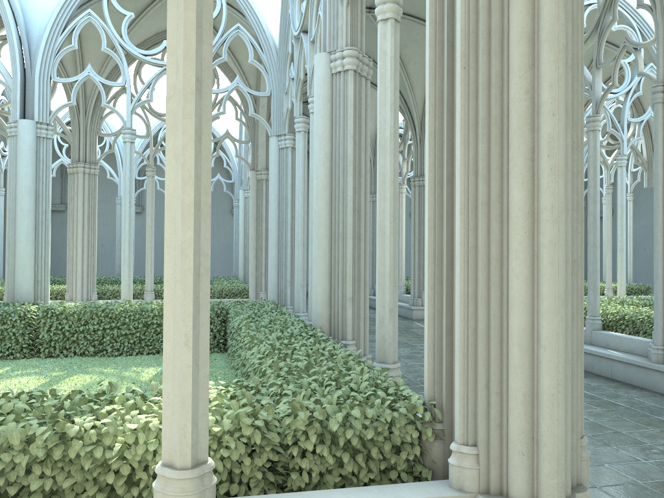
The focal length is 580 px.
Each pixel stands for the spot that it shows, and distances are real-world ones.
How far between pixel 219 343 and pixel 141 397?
21.9ft

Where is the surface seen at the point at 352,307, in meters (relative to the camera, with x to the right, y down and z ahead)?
(0.23, 0.65, 6.40)

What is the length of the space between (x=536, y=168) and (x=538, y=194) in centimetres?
13

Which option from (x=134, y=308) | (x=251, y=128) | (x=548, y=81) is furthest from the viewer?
(x=251, y=128)

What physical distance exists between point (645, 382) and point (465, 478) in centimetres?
611

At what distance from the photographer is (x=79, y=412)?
3.18 metres

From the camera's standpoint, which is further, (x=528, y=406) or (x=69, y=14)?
(x=69, y=14)

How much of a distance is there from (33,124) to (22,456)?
28.7ft

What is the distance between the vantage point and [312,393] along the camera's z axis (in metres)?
3.54

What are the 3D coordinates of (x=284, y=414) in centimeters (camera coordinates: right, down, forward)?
(-26, 89, 308)

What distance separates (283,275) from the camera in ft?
35.9

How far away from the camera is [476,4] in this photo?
286 cm

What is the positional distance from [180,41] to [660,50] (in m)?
7.46

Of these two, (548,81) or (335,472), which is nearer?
(548,81)

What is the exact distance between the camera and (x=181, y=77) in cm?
251

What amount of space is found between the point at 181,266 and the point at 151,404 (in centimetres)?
101

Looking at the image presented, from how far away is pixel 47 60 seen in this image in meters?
10.2

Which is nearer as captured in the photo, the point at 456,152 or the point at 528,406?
the point at 528,406

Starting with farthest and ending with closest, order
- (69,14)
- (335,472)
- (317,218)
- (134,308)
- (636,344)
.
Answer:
(69,14) → (134,308) → (636,344) → (317,218) → (335,472)

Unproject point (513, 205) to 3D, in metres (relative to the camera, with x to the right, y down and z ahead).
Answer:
(0.86, -0.21, 2.74)

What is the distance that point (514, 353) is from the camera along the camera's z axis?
2722mm

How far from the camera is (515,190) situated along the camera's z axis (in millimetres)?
2732

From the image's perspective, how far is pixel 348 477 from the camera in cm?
315
